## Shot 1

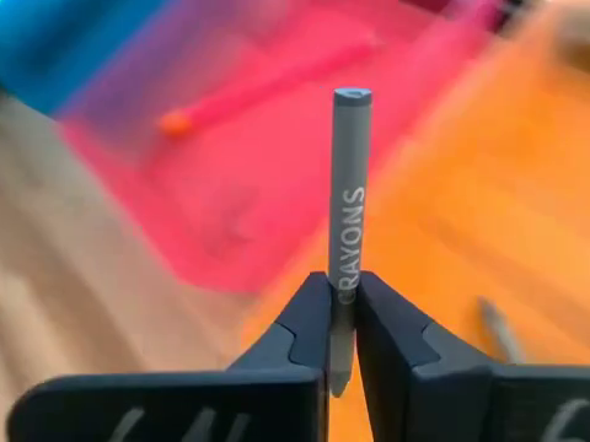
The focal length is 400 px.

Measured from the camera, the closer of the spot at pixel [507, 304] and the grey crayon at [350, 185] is the grey crayon at [350, 185].
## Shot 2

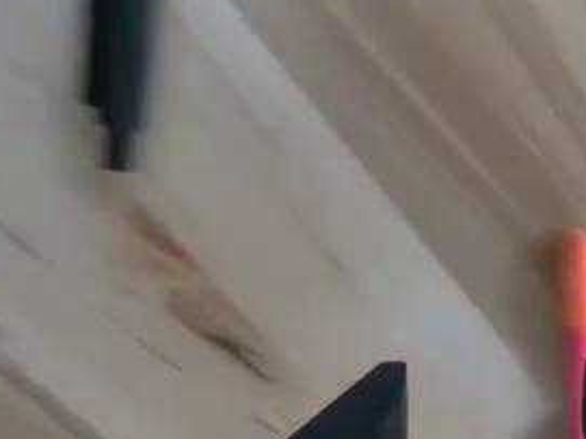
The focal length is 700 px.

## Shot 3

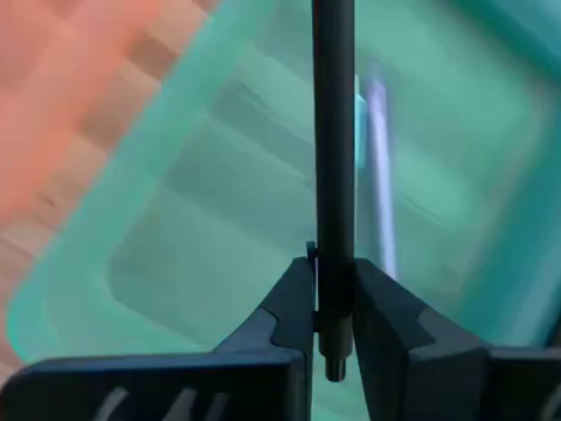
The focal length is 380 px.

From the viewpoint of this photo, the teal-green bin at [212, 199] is 19.9 cm away.
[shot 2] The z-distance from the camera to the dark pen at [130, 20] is 16.0 cm.
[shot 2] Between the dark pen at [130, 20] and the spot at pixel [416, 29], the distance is 6.1 cm.
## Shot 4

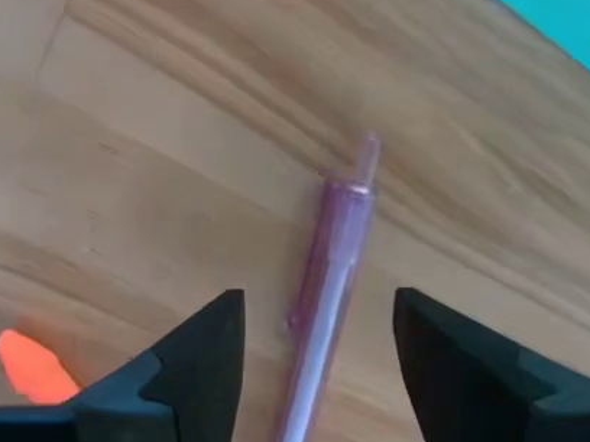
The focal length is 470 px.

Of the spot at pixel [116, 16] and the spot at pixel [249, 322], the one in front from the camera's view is the spot at pixel [116, 16].
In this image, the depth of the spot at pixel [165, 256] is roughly 12.0 cm.
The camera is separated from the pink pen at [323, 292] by 12.9 cm.
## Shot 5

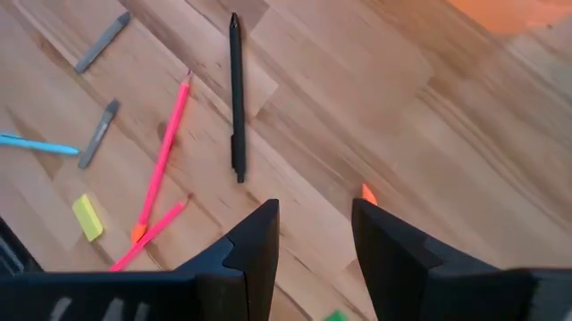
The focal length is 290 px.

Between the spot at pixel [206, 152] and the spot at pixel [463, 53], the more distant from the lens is the spot at pixel [206, 152].
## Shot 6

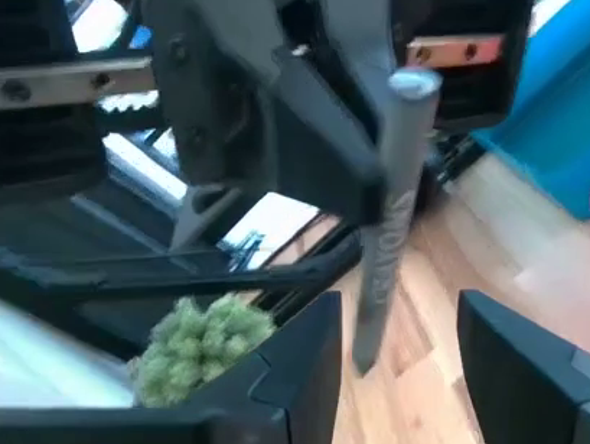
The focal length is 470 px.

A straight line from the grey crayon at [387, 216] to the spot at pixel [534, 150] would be 42.3 cm long.
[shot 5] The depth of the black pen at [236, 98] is 25.3 cm.
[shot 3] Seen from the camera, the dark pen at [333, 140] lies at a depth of 9.1 cm.
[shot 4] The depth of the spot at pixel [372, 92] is 12.0 cm.
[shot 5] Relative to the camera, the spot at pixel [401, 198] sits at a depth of 22.3 cm.
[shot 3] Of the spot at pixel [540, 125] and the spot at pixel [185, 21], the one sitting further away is the spot at pixel [540, 125].
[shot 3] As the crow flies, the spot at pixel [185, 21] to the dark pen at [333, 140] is 14.6 cm.
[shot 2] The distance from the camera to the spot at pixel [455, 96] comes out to 16.1 cm.
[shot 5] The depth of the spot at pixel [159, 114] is 28.2 cm.
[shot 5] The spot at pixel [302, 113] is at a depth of 24.1 cm.
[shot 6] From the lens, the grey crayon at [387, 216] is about 9.3 cm away.
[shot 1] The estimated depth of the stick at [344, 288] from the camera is 9.2 cm.
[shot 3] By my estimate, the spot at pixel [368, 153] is 21.4 cm from the camera.
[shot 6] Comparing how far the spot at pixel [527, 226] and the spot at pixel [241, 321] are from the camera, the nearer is the spot at pixel [527, 226].
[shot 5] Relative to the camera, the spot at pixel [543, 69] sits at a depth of 19.0 cm.
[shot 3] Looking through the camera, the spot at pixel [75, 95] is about 18.7 cm away.
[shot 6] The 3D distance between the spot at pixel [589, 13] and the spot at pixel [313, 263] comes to 40.3 cm.
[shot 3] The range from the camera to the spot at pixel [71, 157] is 18.7 cm.
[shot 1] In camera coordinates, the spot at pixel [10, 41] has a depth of 41.5 cm.
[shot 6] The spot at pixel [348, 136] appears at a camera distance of 9.8 cm.
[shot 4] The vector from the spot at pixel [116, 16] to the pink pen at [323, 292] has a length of 8.5 cm.
